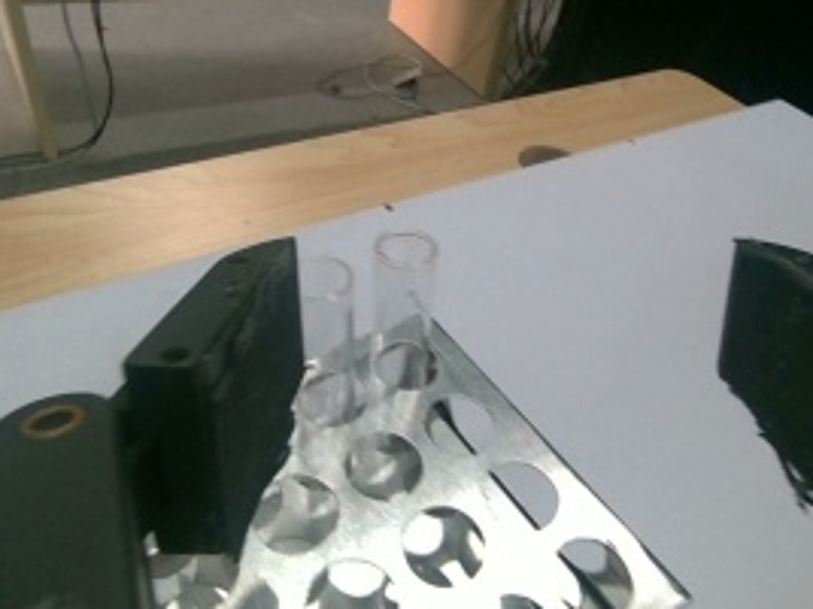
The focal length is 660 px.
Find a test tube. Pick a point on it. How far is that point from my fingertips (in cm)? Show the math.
Where the fingertips would meet: at (503, 284), depth: about 11.2 cm
Test tube: at (404, 249), depth: about 15.8 cm
Forward = object depth - fingertip depth = 15.8 - 11.2 = 4.6 cm
Right of the fingertips: about -1.9 cm
Down from the fingertips: about -0.7 cm
Total distance = sqrt(forward^2 + right^2 + down^2) = sqrt(4.6^2 + (-1.9)^2 + (-0.7)^2) = 5.0 cm
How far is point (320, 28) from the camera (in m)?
2.143
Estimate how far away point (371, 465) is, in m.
0.156
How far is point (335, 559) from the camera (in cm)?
13.8
